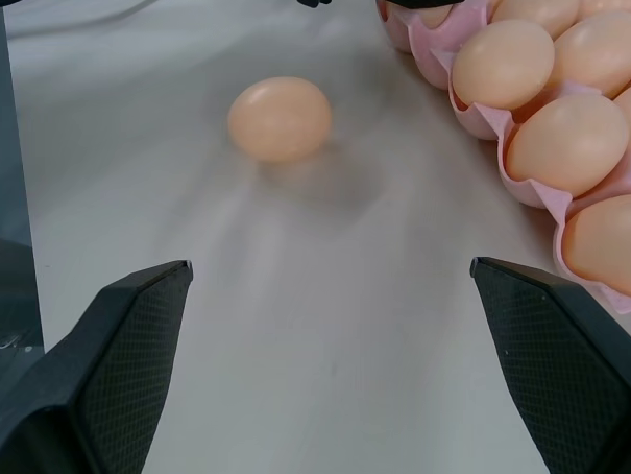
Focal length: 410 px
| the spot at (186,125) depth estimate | 0.24 m |
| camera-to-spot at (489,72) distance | 0.19 m |
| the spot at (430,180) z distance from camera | 0.21 m |
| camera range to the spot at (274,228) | 0.20 m |
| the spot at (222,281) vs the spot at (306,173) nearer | the spot at (222,281) |
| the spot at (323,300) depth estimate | 0.18 m |
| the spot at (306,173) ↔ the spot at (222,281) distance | 0.07 m |
